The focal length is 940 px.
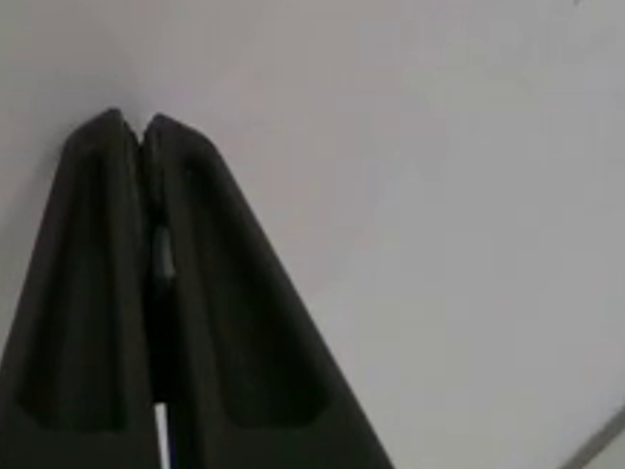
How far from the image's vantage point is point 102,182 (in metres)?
0.105

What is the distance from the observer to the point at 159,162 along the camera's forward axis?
0.361ft

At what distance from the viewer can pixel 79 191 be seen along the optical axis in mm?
103

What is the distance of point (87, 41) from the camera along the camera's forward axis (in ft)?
0.360
